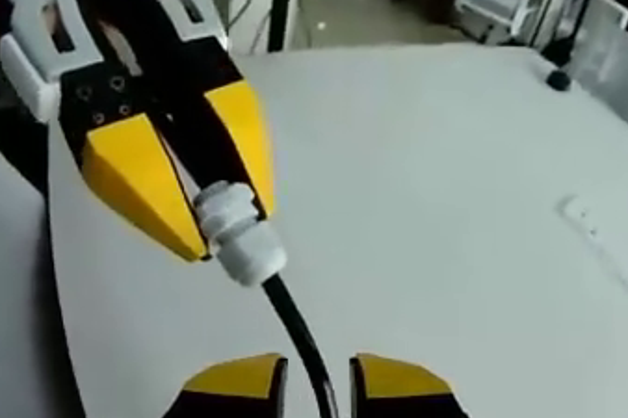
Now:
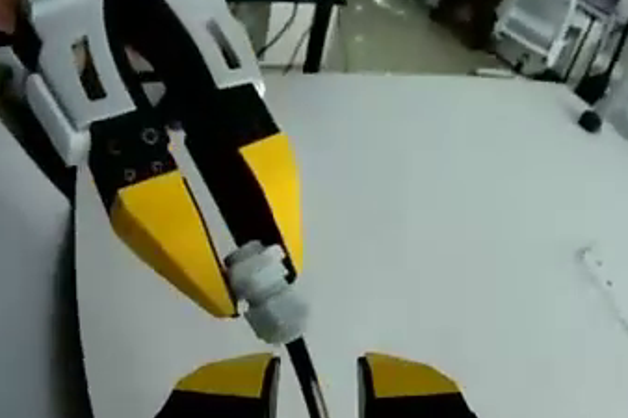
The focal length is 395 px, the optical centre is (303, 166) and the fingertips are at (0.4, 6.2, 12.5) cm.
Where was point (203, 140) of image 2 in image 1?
[169, 87]
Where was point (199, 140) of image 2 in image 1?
[165, 88]
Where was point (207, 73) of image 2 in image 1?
[171, 28]
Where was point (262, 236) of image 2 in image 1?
[230, 176]
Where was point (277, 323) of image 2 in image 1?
[246, 258]
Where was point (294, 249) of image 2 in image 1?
[263, 190]
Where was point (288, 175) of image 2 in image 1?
[254, 119]
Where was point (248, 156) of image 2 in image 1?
[212, 100]
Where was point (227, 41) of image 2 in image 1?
out of view
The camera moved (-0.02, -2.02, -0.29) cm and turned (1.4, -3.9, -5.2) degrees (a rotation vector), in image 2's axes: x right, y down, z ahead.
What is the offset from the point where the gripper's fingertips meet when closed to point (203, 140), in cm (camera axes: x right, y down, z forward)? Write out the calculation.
In image 1: (169, 87)
Lens distortion: too large to triangulate
Depth ≈ 14.5 cm
Right of the camera = (x − centre x) × depth / focal length = (203 − 303) × 14.5 / 395 = -3.7 cm
Down from the camera = (y − centre y) × depth / focal length = (140 − 166) × 14.5 / 395 = -1.0 cm
Offset = (right, down, depth) − fingertips = (-3.7, -1.0, 14.5) − (0.4, 6.2, 12.5) = (-4.1, -7.2, 2.0) cm
Between the fingers? no
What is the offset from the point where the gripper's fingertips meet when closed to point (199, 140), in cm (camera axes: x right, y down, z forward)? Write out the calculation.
In image 1: (165, 88)
Lens distortion: too large to triangulate
Depth ≈ 14.7 cm
Right of the camera = (x − centre x) × depth / focal length = (199 − 303) × 14.7 / 395 = -3.9 cm
Down from the camera = (y − centre y) × depth / focal length = (140 − 166) × 14.7 / 395 = -1.0 cm
Offset = (right, down, depth) − fingertips = (-3.9, -1.0, 14.7) − (0.4, 6.2, 12.5) = (-4.3, -7.2, 2.2) cm
Between the fingers? no
